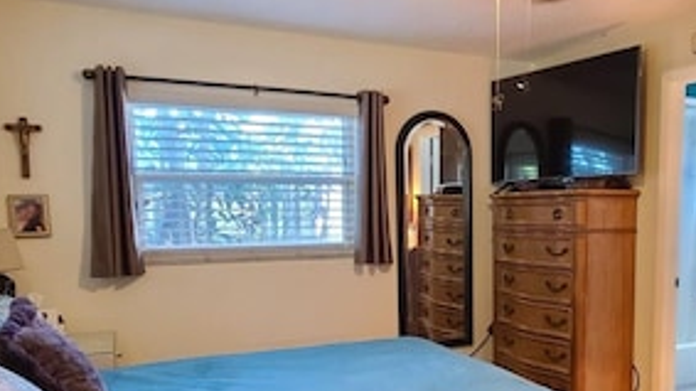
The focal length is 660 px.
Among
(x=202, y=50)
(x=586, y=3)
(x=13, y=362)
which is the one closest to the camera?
(x=13, y=362)

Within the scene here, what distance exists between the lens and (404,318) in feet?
14.3

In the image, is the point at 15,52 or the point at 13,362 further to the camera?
the point at 15,52

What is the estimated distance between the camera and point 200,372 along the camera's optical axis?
2.86 metres

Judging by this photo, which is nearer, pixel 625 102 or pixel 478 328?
pixel 625 102

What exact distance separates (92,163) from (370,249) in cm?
158

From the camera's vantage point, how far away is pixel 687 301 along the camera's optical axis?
461cm

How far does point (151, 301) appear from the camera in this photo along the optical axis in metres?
3.93

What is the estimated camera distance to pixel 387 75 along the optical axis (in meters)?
4.38

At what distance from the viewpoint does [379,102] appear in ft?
13.9

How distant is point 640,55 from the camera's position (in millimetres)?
3525

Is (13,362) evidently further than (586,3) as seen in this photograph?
No

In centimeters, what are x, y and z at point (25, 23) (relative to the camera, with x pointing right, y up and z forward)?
(-154, 82, 379)

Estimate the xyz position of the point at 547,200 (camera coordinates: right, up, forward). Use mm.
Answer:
(1187, -28, 3798)

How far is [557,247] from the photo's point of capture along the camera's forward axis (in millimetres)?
3713

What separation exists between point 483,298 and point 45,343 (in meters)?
3.04

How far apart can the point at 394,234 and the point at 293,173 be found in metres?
0.73

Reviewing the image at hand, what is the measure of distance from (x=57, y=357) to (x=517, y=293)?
107 inches

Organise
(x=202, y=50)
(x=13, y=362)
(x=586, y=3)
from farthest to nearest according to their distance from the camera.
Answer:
(x=202, y=50) > (x=586, y=3) > (x=13, y=362)

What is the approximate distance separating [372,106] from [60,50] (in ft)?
5.41

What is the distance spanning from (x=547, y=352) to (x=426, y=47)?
6.89 ft

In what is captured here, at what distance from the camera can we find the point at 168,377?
279cm

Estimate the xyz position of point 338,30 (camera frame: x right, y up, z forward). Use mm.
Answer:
(-19, 938, 4092)
